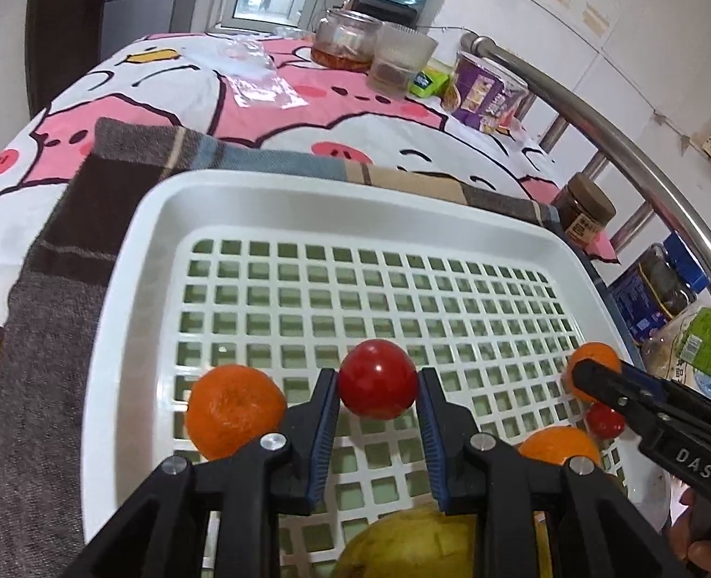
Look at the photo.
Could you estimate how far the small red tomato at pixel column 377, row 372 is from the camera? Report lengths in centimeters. 10.7
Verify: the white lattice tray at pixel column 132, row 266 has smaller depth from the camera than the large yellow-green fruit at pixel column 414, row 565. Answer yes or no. No.
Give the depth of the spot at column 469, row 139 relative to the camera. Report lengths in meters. 0.428
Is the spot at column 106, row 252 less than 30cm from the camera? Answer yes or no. Yes.
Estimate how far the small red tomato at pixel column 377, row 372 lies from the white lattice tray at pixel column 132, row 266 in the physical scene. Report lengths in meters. 0.109
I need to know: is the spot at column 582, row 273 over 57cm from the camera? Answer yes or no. No.
